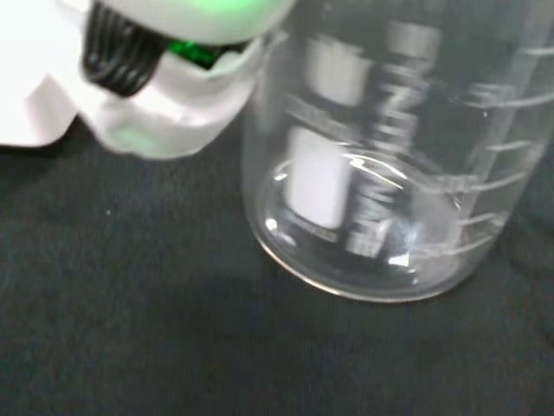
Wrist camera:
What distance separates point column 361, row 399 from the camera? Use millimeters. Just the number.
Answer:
108
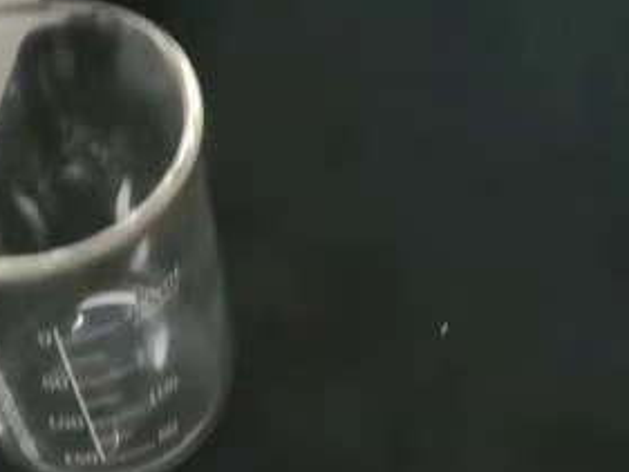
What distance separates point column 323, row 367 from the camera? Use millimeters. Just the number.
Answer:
333
